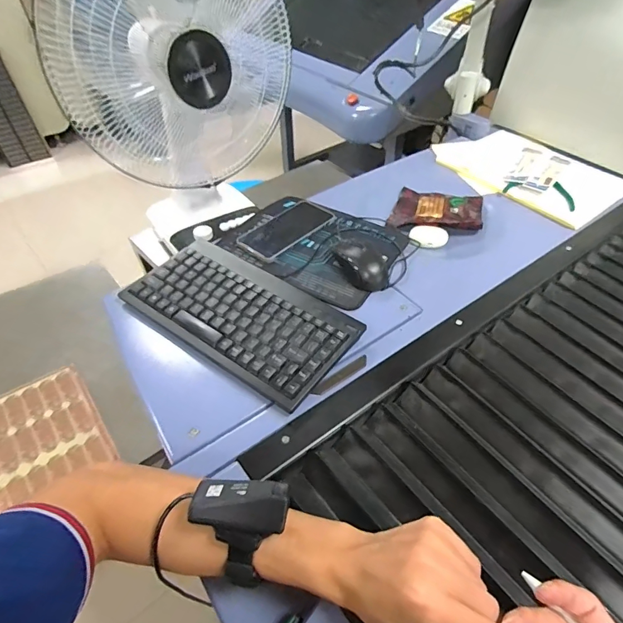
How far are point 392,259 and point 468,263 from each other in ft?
0.413

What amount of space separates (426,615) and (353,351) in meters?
0.307

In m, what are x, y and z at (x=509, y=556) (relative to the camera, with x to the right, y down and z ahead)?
(0.181, 0.224, 0.353)

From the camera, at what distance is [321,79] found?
1574mm

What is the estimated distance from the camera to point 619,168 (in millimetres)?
789

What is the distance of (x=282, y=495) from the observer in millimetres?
292

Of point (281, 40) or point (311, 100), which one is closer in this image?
point (281, 40)

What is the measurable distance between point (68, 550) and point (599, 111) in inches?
40.31

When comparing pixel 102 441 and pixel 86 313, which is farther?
pixel 86 313

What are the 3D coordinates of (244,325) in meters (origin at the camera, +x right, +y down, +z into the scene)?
(-0.081, 0.019, 0.511)

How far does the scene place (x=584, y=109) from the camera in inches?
31.21

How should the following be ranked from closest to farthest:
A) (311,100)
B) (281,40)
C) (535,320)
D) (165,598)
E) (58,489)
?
(58,489), (535,320), (281,40), (165,598), (311,100)

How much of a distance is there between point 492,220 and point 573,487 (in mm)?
472

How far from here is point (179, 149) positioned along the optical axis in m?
1.055

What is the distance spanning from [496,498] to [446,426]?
8.8 centimetres

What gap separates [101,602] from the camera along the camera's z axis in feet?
3.348

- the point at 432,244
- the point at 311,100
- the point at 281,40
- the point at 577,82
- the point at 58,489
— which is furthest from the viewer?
the point at 311,100

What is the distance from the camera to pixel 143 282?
0.571m

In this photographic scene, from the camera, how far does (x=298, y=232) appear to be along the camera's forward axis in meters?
0.672

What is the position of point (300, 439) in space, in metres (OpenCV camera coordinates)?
(-0.011, 0.135, 0.425)

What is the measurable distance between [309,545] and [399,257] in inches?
17.37

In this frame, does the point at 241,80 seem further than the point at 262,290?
Yes

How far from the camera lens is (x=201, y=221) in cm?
112.9
